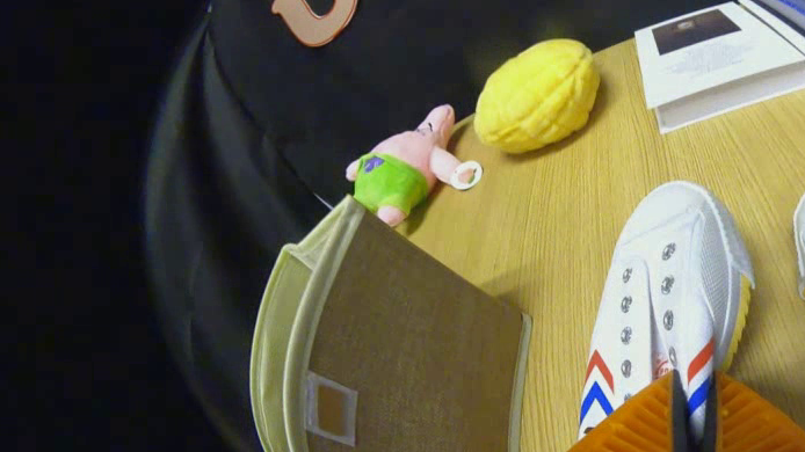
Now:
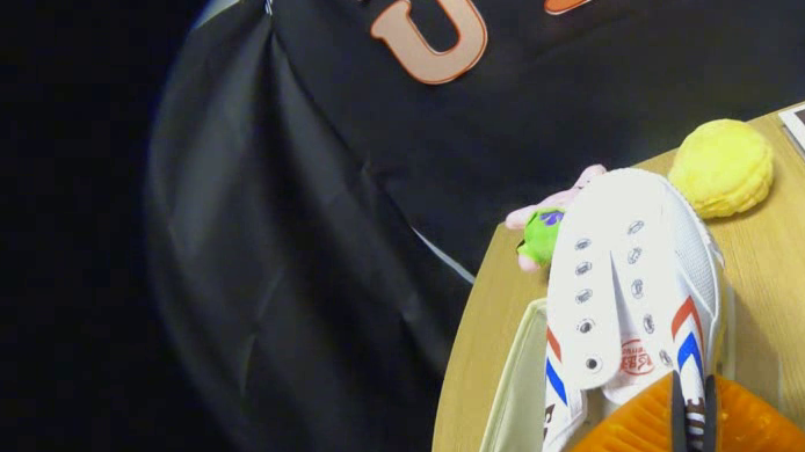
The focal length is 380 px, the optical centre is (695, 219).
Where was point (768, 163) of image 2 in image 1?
[579, 81]
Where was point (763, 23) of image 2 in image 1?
out of view
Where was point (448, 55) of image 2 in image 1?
[327, 17]
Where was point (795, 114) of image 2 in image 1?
[651, 30]
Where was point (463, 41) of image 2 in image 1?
[338, 2]
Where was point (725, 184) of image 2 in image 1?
[517, 109]
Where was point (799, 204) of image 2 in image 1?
[620, 131]
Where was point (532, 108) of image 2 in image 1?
[400, 56]
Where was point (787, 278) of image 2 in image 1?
[569, 224]
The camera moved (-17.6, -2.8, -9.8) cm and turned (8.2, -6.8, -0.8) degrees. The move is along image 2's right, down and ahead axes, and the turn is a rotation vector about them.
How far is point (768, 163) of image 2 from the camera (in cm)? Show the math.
Match in image 1: (579, 81)
Lens distortion: too large to triangulate
Depth by eye ≈ 49.8 cm
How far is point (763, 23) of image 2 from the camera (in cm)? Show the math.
Match in image 1: out of view, so can't triangulate
Depth by eye ≈ 65.2 cm
